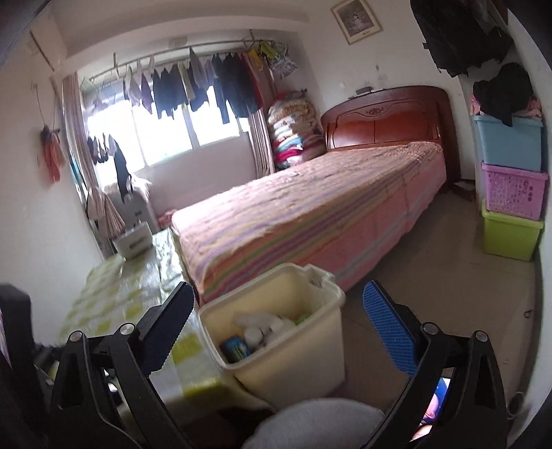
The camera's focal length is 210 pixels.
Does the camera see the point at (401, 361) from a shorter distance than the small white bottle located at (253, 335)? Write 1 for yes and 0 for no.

1

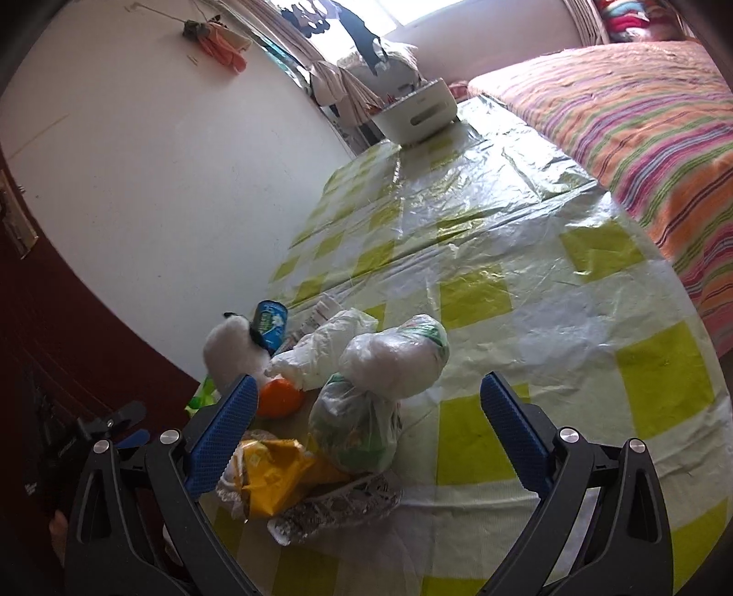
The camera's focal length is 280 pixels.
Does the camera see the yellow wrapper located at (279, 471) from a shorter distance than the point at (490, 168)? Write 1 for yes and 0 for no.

1

